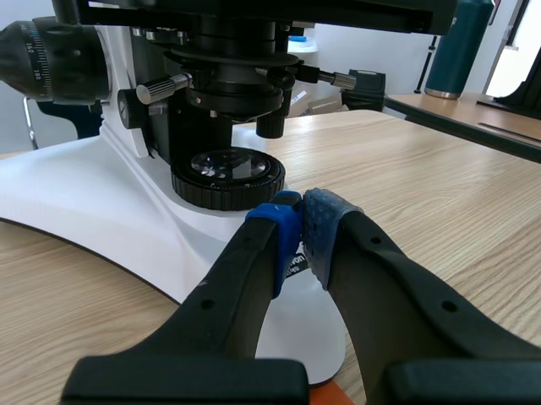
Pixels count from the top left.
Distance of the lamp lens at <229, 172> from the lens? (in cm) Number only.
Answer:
17.8
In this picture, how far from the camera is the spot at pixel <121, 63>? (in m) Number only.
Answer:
0.214
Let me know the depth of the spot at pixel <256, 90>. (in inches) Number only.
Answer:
5.9
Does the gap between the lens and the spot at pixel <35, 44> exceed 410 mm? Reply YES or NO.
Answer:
NO.
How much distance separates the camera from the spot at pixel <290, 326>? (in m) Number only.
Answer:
0.151
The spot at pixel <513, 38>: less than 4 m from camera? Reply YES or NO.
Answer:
YES.
